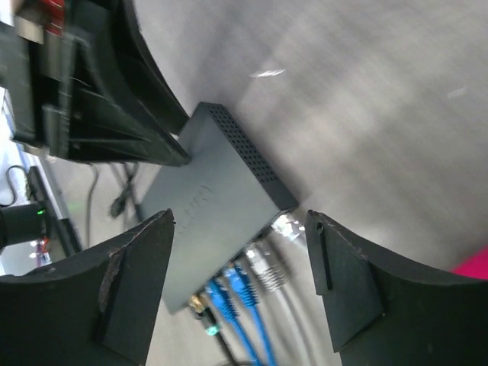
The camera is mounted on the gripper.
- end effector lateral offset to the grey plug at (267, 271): 0.7 in to the right.
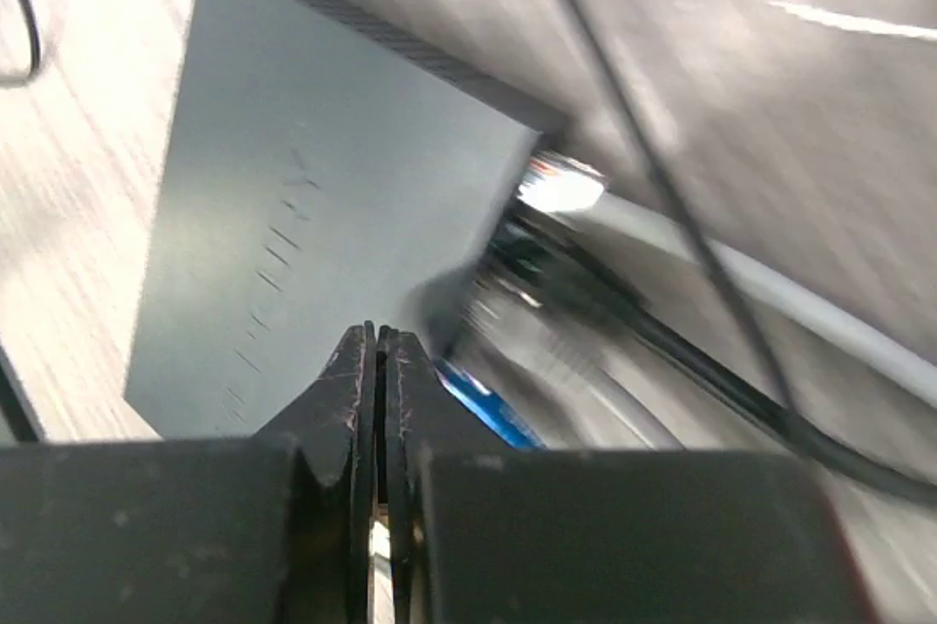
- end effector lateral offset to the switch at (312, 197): 0.7 in to the left.
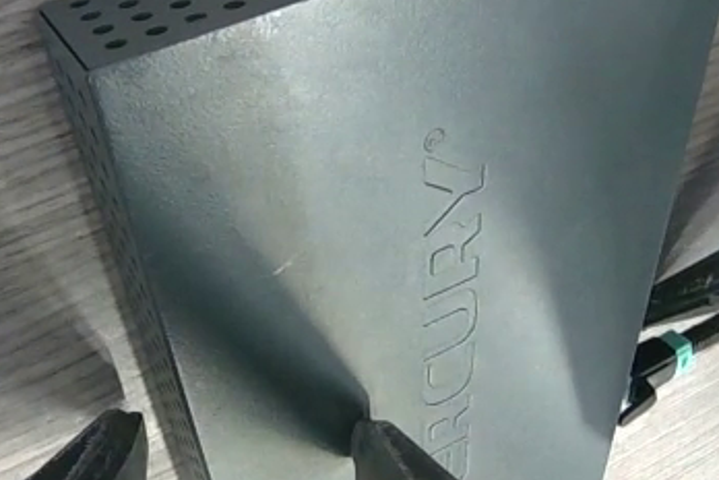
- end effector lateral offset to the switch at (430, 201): 1.1 in to the right.
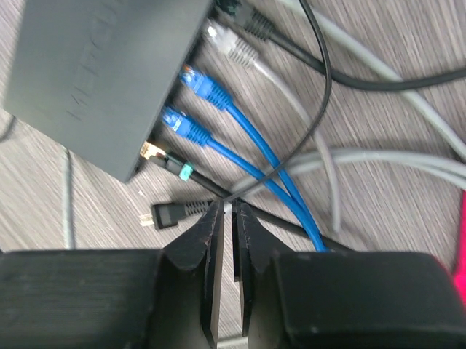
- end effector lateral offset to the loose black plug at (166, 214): 1.8 in to the left.
